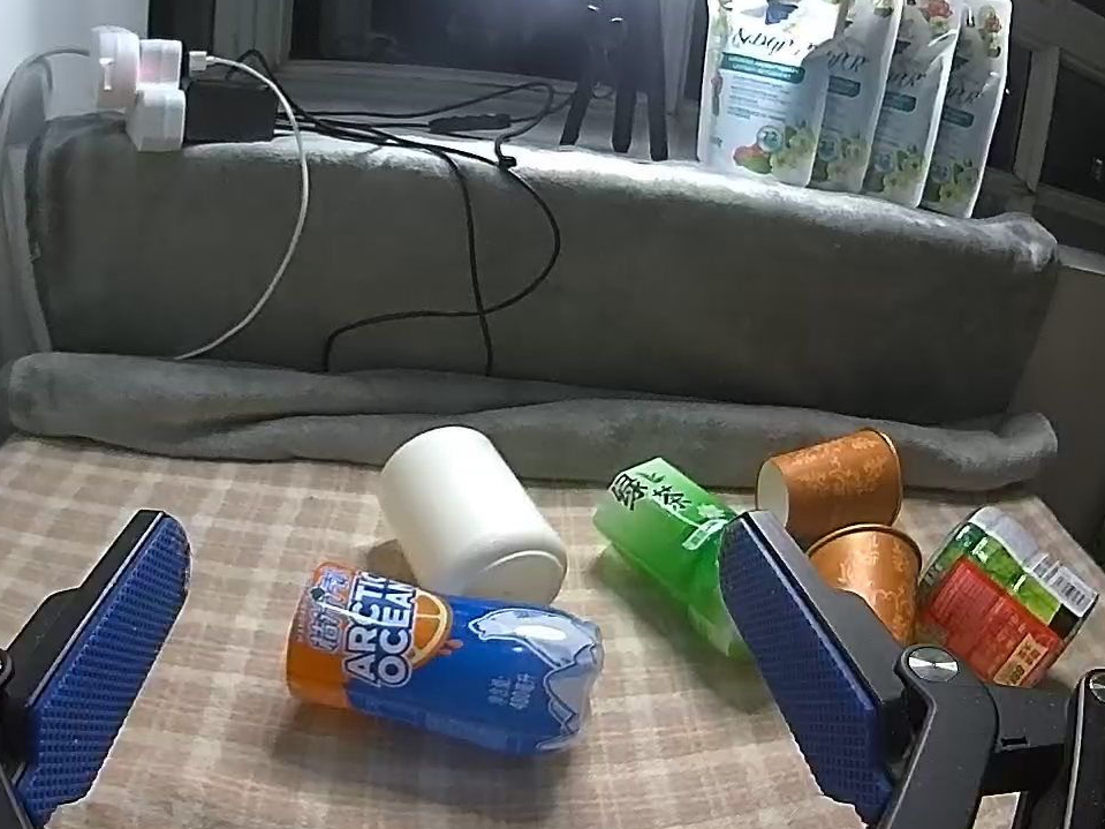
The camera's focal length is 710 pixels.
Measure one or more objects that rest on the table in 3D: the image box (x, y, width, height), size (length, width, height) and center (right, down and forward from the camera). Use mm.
blue orange soda bottle: [286, 563, 317, 192], [121, 44, 62], [-44, 115, 281] mm

